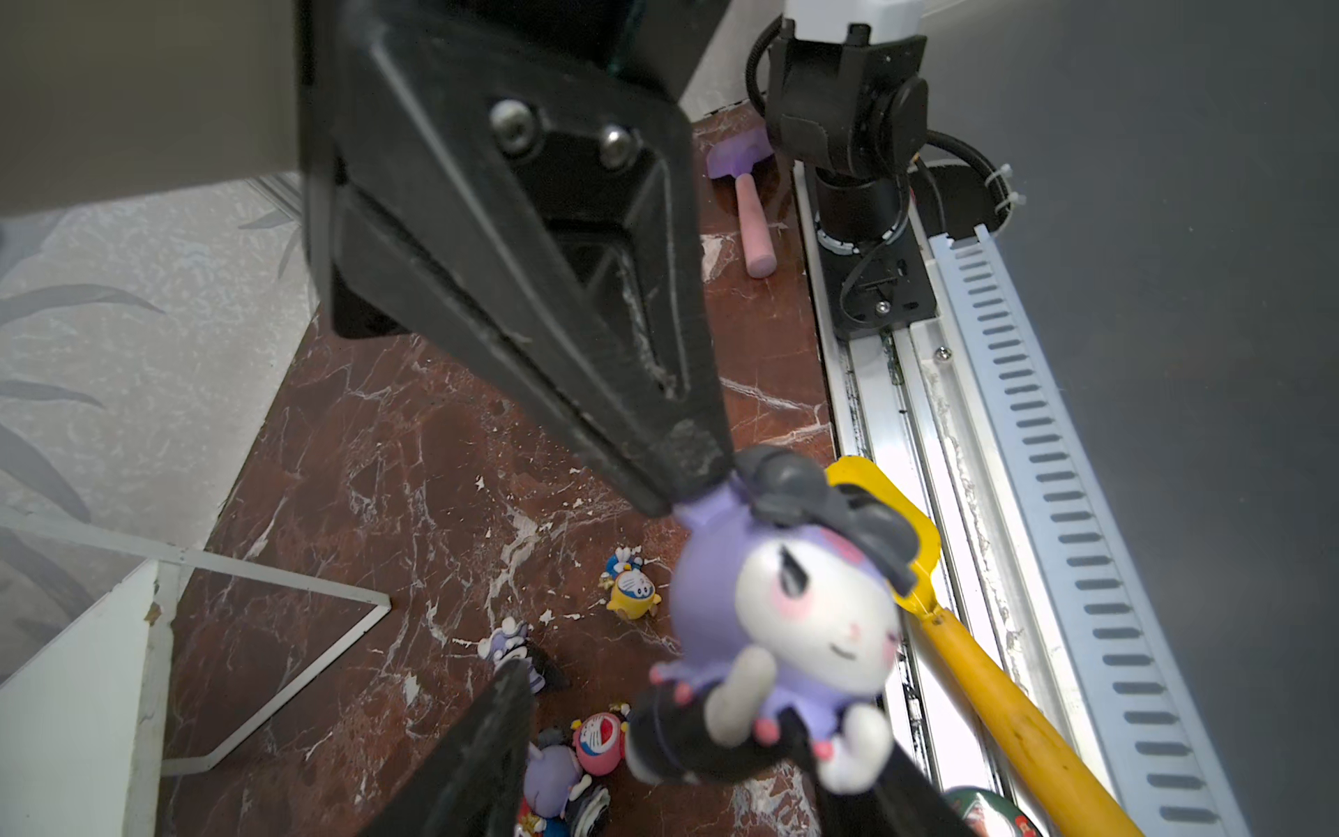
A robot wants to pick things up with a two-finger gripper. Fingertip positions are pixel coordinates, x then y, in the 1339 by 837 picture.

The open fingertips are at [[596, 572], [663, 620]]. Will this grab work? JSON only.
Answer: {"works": true}

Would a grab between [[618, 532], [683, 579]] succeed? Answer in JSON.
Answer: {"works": false, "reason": "slips"}

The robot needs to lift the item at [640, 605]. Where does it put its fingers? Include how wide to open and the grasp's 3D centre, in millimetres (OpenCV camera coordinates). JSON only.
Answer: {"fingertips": [[605, 601], [664, 566]], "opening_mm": 48, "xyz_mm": [-23, 109, 326]}

